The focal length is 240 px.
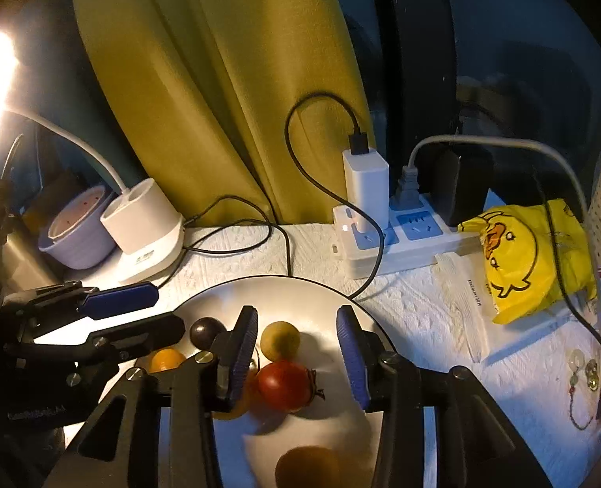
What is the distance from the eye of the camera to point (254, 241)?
0.254 m

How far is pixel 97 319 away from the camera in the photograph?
0.371ft

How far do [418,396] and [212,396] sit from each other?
0.064 metres

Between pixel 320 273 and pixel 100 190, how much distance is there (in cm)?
34.8

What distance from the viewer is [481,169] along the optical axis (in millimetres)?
138

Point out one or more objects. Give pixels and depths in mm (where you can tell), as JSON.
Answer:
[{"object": "yellow duck packet", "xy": [525, 254]}, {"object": "red tomato", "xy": [284, 385], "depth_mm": 110}, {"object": "white plate", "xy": [300, 290], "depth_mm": 163}, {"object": "yellow-green fruit", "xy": [279, 340], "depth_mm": 138}, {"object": "purple bowl", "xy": [77, 235]}, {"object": "dark plum", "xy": [206, 331], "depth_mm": 149}]

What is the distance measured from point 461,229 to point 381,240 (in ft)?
0.212

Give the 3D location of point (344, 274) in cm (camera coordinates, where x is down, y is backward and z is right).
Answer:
(2.6, -20.3, 3.7)

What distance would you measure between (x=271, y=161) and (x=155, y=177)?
0.496 ft

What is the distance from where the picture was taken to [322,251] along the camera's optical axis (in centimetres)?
22.7

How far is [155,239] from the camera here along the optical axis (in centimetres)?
25.4

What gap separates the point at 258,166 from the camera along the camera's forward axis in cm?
22.7

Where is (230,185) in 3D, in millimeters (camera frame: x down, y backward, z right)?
(-63, -249, -74)

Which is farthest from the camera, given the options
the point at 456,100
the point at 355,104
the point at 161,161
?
the point at 161,161

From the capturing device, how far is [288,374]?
0.377ft

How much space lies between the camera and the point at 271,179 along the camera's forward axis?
0.759 feet

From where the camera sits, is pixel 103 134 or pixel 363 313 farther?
pixel 103 134

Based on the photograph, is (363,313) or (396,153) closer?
(363,313)
